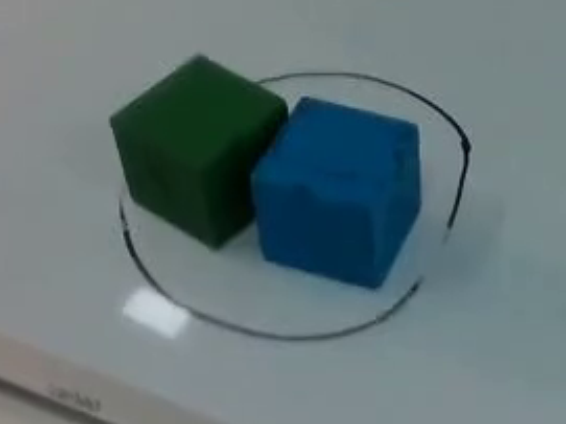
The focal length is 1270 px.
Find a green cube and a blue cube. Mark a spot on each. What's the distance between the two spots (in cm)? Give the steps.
Green cube: pixel (195, 138), depth ≈ 48.5 cm
Blue cube: pixel (339, 176), depth ≈ 46.8 cm
Offset across the image ≈ 5.8 cm
Depth offset = 48.5 - 46.8 = 1.7 cm
Total distance = sqrt(offset across the image^2 + depth offset^2) = sqrt(5.8^2 + 1.7^2) = 6.0 cm
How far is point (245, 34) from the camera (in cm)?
60.8
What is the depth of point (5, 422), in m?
0.46
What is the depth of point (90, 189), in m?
0.54
